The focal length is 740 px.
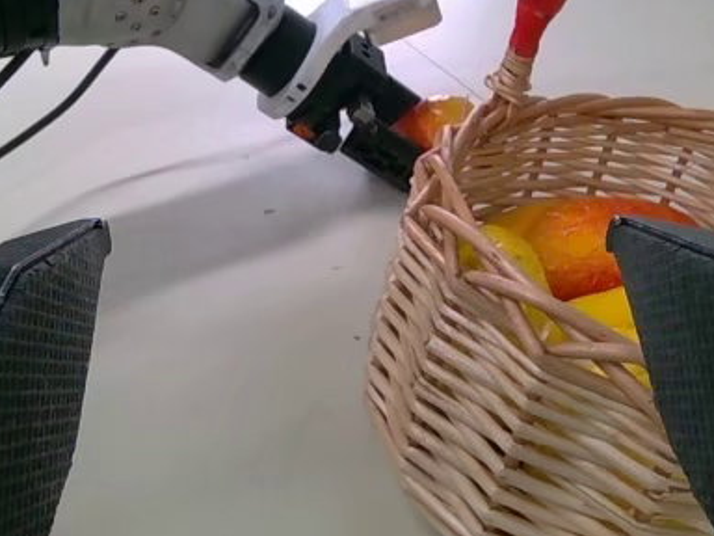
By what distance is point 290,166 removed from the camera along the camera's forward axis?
0.443m

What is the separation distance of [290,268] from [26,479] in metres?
0.296

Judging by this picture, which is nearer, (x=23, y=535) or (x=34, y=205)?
(x=23, y=535)

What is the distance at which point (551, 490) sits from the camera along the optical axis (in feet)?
0.678

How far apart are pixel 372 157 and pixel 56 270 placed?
343 mm

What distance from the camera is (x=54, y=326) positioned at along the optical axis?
0.258 feet

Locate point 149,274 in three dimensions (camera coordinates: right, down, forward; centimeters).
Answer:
(-10.1, 0.3, 35.4)

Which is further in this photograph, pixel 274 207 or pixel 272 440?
pixel 274 207

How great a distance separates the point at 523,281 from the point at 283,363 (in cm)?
14.7

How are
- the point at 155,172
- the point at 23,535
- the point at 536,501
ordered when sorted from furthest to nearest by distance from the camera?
the point at 155,172, the point at 536,501, the point at 23,535

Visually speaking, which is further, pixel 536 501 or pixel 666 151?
pixel 666 151

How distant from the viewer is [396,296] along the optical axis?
0.255m

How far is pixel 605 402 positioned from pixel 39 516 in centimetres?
14.5

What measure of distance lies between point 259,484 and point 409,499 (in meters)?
0.054

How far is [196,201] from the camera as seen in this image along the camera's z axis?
0.405 m

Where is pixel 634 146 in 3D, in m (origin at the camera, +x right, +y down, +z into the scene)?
(0.123, -0.055, 0.332)

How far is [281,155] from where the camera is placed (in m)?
0.452

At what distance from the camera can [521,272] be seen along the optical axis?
19.8 centimetres

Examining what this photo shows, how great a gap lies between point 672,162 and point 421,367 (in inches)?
6.79

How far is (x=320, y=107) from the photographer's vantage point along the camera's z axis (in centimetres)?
38.6

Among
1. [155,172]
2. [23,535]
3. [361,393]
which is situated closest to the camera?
[23,535]

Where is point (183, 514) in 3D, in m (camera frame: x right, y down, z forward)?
(-0.061, 0.085, 0.258)

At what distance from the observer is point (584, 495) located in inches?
7.88
